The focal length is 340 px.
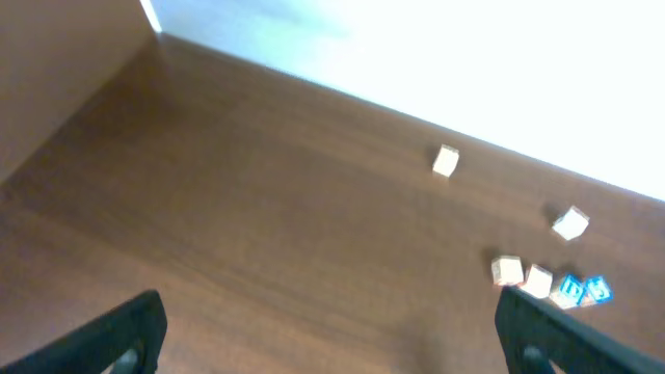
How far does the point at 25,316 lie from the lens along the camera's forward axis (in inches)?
16.91

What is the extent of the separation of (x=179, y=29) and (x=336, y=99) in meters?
0.36

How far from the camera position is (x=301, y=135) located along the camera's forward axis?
605 mm

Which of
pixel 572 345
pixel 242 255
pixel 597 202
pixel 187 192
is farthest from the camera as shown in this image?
pixel 597 202

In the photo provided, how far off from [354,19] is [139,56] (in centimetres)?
44.9

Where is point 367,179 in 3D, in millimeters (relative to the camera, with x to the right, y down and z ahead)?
(57, -15, 570)

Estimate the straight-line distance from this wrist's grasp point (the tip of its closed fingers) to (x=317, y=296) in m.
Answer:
0.39

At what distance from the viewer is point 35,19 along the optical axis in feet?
1.62

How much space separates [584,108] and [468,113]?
6.68 inches

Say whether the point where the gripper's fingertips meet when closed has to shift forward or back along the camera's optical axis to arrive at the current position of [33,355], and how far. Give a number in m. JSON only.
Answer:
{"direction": "back", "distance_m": 0.034}

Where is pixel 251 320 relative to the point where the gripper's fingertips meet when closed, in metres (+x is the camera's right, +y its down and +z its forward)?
(-0.108, 0.143, 0.353)

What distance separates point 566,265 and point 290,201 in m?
0.44

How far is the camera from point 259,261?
48.8cm

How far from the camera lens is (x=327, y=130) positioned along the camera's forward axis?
24.21 inches

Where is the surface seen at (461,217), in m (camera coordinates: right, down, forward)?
(0.208, 0.048, 0.548)

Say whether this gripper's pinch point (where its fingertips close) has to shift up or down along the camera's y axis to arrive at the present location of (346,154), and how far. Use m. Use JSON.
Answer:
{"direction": "up", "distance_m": 0.093}

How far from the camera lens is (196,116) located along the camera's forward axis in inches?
23.98

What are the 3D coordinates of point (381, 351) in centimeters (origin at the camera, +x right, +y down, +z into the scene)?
(6.3, 21.5, 44.1)

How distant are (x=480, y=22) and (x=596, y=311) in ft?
1.47

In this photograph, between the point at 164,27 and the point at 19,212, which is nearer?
the point at 19,212

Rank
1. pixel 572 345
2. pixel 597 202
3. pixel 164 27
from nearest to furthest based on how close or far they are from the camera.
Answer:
pixel 572 345 → pixel 597 202 → pixel 164 27

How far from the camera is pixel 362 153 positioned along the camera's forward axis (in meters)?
0.59

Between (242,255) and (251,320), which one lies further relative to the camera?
(242,255)

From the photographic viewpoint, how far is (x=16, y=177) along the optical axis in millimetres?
524

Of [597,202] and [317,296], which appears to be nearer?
[317,296]

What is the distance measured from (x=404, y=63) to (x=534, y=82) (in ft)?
0.65

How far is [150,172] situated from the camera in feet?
1.79
